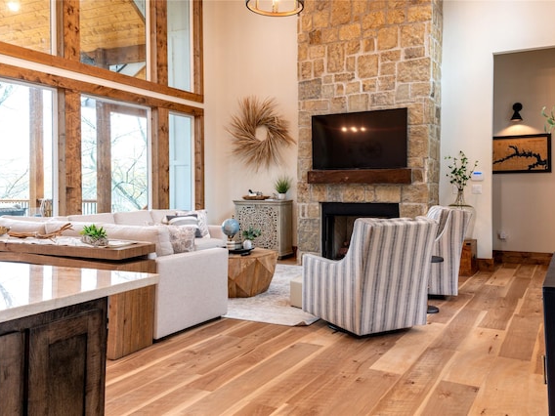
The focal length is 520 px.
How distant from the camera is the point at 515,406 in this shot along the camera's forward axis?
2547 millimetres

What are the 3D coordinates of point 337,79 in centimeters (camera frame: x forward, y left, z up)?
(702, -82, 175)

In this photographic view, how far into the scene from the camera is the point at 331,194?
709 cm

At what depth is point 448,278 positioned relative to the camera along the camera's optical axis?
16.3 feet

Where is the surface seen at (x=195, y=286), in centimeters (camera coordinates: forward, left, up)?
(387, 61, -59)

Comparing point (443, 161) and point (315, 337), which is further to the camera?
point (443, 161)

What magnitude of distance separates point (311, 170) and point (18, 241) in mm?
4314

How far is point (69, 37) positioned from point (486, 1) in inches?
204

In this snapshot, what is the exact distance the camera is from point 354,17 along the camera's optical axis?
6870 mm

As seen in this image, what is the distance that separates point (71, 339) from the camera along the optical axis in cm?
138

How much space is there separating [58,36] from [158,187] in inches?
95.5

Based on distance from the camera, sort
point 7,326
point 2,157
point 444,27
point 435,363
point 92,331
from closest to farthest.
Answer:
point 7,326 → point 92,331 → point 435,363 → point 2,157 → point 444,27

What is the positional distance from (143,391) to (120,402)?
0.56 ft

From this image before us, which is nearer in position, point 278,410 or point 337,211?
point 278,410

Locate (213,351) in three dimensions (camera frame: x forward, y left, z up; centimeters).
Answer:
(341, 42, -95)

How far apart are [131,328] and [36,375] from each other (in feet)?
6.91

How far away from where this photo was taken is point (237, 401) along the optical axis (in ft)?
8.55

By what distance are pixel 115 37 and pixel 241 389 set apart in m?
5.51

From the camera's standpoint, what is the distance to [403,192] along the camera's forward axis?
6.61m

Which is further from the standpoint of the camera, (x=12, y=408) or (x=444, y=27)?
(x=444, y=27)

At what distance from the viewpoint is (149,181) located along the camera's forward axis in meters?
7.43

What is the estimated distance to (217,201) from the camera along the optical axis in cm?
860

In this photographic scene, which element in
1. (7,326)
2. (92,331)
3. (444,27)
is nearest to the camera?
(7,326)
